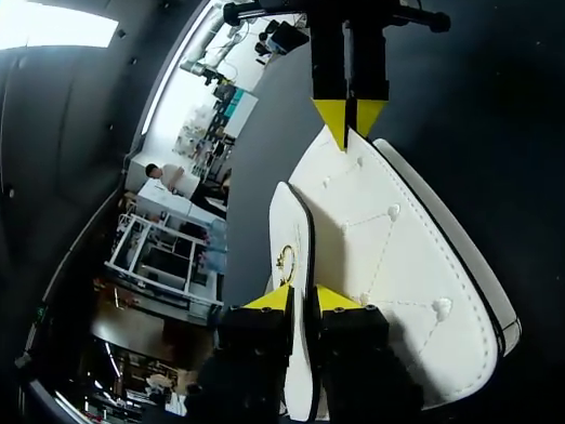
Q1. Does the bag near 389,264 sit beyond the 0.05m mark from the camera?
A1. yes

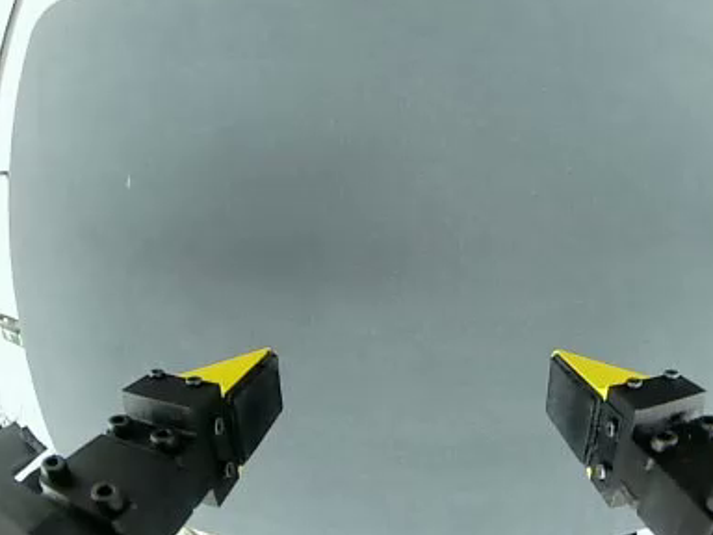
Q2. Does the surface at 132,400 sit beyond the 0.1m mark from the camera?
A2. no

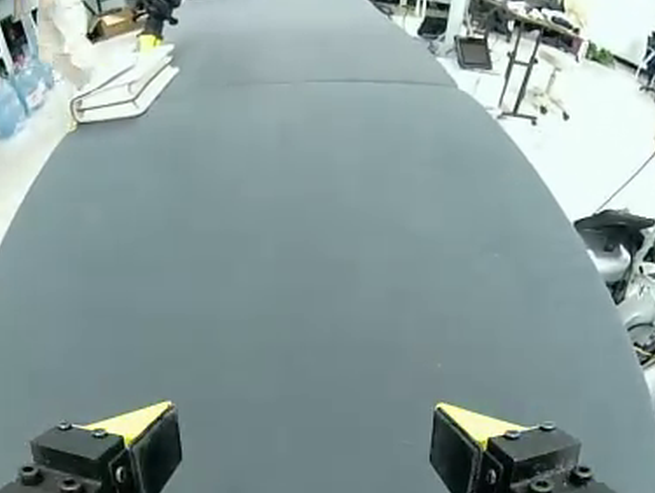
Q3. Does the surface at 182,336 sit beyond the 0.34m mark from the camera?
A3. no

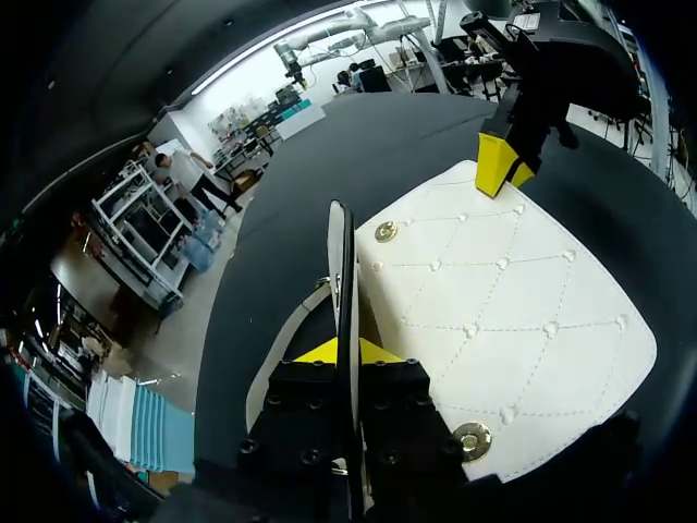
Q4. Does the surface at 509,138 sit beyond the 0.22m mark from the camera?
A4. no

